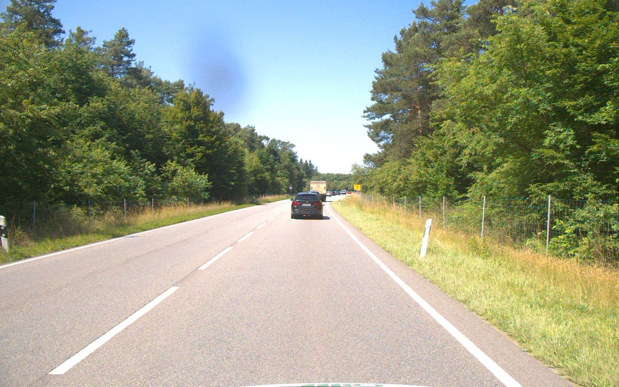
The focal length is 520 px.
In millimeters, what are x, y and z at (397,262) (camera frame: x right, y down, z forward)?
(1817, 1524, 11479)

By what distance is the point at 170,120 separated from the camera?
56.9 metres

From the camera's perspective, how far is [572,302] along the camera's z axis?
290 inches

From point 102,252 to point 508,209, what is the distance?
19.3 metres

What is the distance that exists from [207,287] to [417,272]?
4.08 meters

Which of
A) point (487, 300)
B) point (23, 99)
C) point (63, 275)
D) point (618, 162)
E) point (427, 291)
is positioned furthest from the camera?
point (23, 99)

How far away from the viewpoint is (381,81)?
59.9 meters

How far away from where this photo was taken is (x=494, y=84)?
1603 centimetres

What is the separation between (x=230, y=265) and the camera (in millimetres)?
10816

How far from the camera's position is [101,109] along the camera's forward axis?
1411 inches

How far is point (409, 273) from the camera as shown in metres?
9.98

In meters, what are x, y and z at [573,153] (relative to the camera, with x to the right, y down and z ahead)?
(7.52, -1.01, 15.15)

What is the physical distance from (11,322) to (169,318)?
1.79m

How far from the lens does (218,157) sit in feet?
188

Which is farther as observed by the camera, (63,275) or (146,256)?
(146,256)

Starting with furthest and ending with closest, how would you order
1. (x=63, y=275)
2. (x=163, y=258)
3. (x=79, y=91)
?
(x=79, y=91)
(x=163, y=258)
(x=63, y=275)

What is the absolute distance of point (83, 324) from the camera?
5977 millimetres

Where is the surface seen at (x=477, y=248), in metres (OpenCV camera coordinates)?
(4.00, 1.36, 12.76)

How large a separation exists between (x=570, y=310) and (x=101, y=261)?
30.3 feet

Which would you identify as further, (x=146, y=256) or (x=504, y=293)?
(x=146, y=256)

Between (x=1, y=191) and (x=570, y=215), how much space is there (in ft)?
66.4

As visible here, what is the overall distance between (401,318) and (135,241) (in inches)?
449

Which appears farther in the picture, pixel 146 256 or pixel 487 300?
pixel 146 256
